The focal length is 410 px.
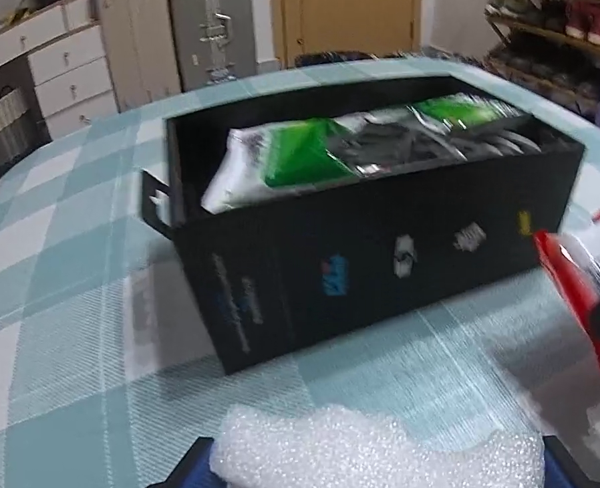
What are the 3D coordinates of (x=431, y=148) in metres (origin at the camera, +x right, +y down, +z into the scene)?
(0.055, -0.043, 0.168)

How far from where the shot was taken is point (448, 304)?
0.594 feet

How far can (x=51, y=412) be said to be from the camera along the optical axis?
15.7cm

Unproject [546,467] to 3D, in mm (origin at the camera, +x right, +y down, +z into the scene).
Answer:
(62, 56, 79)

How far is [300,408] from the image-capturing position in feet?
0.48

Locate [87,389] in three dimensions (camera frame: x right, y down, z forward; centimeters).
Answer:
(-10.3, 6.1, 16.6)

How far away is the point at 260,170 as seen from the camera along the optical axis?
0.17 metres

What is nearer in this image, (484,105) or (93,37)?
(484,105)

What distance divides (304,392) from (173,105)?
45.5 cm

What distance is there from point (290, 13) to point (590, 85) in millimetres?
1620

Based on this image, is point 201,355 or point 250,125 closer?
point 201,355

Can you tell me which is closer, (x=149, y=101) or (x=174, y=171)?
(x=174, y=171)

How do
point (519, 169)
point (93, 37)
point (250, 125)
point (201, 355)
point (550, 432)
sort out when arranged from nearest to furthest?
1. point (550, 432)
2. point (519, 169)
3. point (201, 355)
4. point (250, 125)
5. point (93, 37)

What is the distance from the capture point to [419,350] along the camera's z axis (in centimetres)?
16.2

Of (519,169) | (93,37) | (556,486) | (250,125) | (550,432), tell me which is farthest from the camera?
(93,37)

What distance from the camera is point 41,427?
0.495 ft

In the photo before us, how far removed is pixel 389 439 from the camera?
0.09 meters

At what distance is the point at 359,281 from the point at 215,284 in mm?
56

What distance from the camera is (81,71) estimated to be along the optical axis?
151.6cm

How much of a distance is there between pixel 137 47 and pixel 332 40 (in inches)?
46.91

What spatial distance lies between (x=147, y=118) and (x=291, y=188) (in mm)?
388

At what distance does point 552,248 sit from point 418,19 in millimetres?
2698

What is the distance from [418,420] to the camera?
13.6cm
